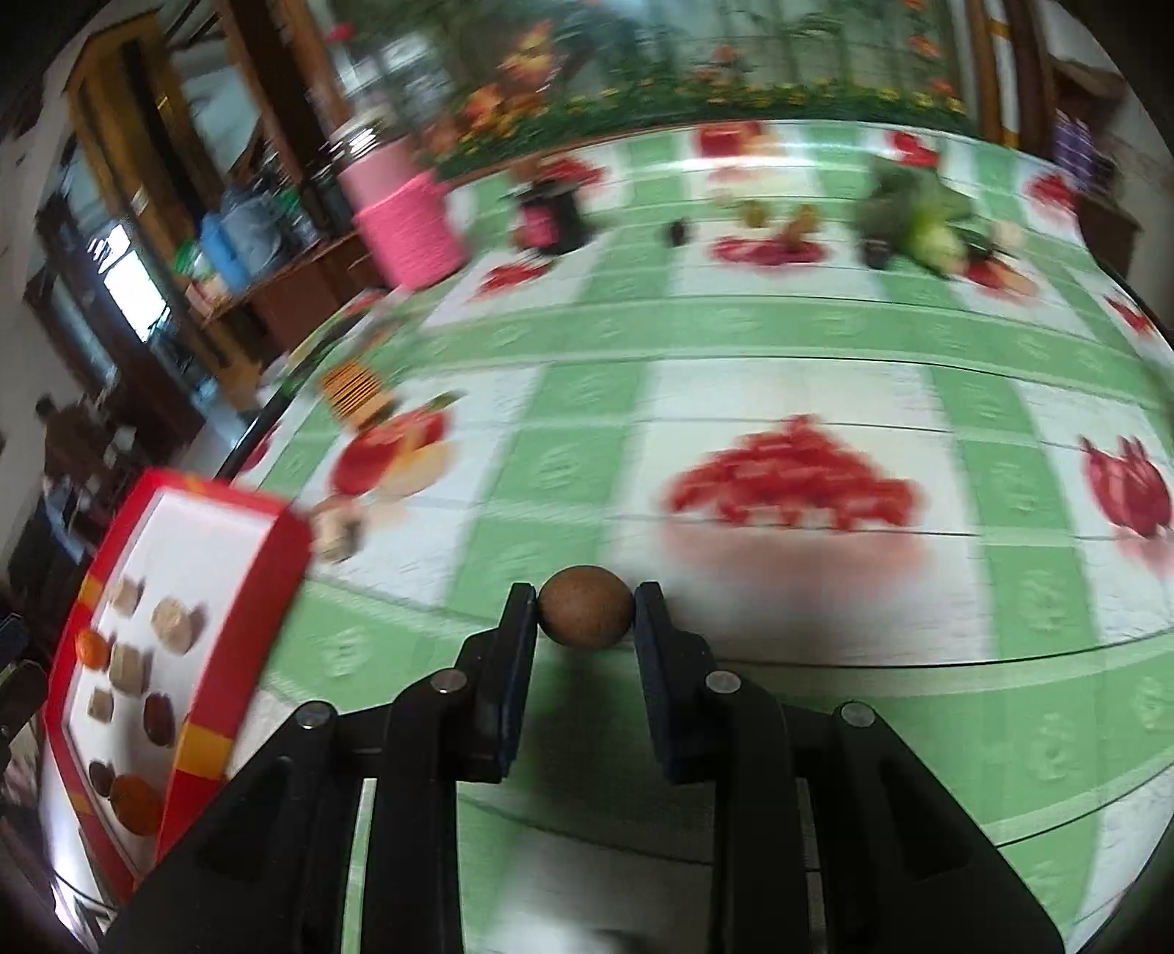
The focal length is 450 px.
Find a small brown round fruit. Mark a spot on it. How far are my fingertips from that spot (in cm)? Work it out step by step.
Where the fingertips would meet: pixel (585, 608), depth ~ 12.9 cm
Small brown round fruit: pixel (585, 604), depth ~ 11.5 cm
Forward = object depth - fingertip depth = 11.5 - 12.9 = -1.4 cm
Right of the fingertips ~ 0.0 cm
Down from the fingertips ~ -0.5 cm
Distance = sqrt(forward**2 + right**2 + down**2) = sqrt((-1.4)**2 + 0.0**2 + (-0.5)**2) = 1.5 cm
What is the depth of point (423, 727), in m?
0.065
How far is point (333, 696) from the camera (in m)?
0.144
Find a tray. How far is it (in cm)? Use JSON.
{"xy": [230, 551], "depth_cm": 20.5}
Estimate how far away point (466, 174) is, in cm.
100.5
